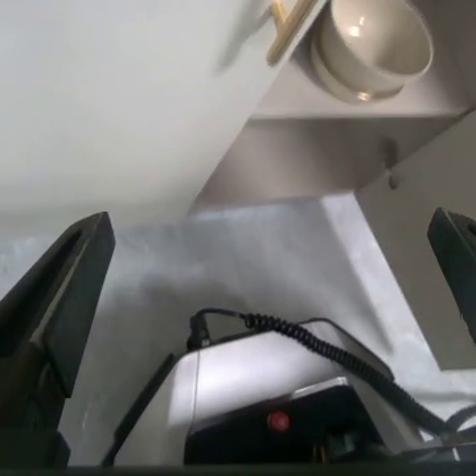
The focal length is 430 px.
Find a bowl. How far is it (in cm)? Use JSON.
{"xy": [373, 45], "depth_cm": 55.1}
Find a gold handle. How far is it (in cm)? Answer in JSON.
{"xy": [288, 24], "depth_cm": 27.3}
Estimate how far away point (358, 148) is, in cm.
85.8
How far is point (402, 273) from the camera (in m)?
0.839
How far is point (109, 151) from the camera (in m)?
0.390
